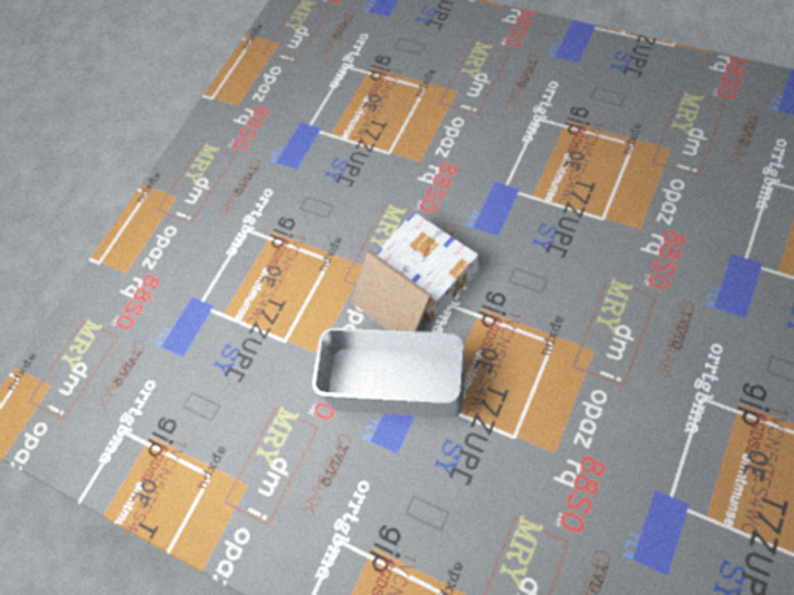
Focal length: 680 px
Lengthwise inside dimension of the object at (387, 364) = 16 cm
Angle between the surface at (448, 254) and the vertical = 90°
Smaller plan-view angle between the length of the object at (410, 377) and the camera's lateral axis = 6°
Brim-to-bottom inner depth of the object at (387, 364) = 6 cm
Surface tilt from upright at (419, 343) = 0°
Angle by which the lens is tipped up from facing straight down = 26°
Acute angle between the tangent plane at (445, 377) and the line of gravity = 90°
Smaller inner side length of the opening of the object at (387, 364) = 7 cm
